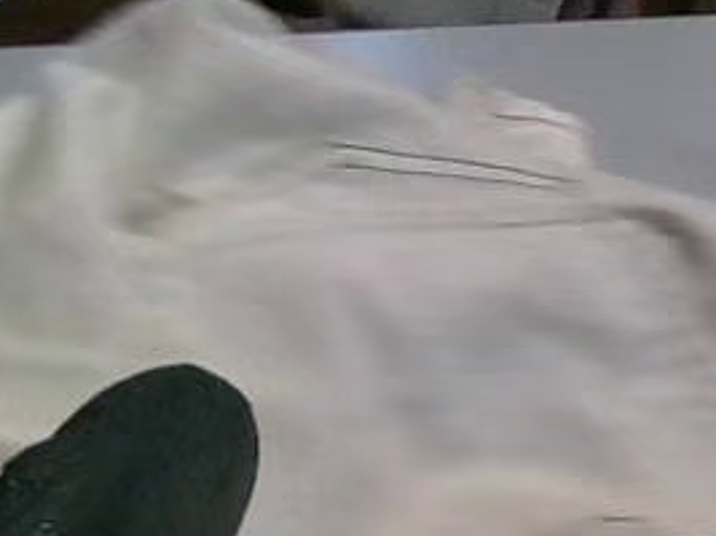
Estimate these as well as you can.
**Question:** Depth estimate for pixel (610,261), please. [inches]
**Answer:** 11.9

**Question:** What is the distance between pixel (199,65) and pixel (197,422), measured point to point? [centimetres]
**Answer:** 23.4

